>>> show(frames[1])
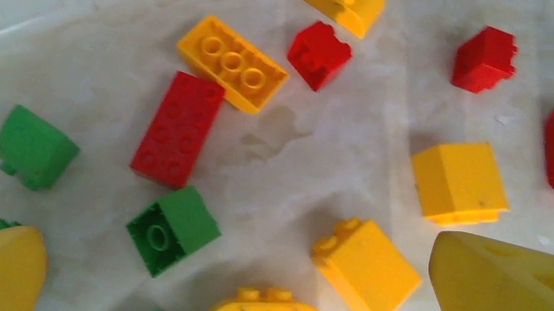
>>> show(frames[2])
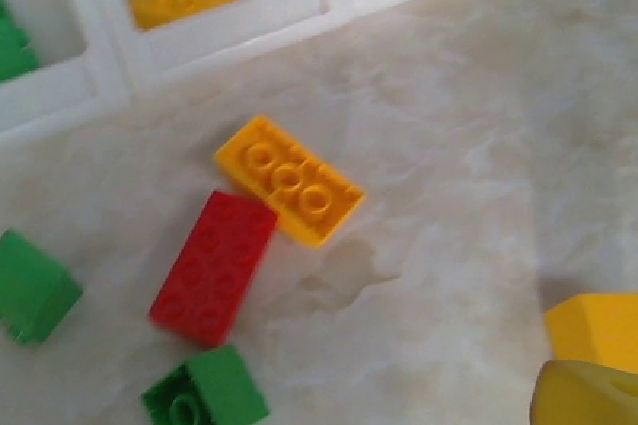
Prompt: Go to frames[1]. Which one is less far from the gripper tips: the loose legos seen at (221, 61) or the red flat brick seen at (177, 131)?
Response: the red flat brick

